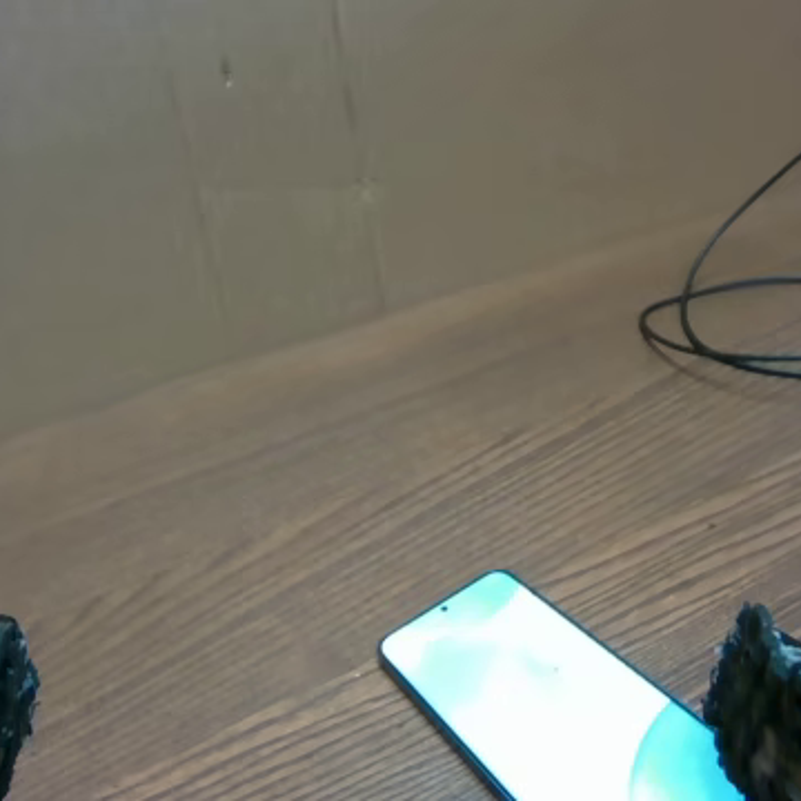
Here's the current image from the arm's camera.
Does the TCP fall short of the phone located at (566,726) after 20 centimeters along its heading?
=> No.
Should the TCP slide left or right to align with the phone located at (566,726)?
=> Right.
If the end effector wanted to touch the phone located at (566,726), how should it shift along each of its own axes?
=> 6.7 centimeters right / 15.4 centimeters down / 11.7 centimeters forward.
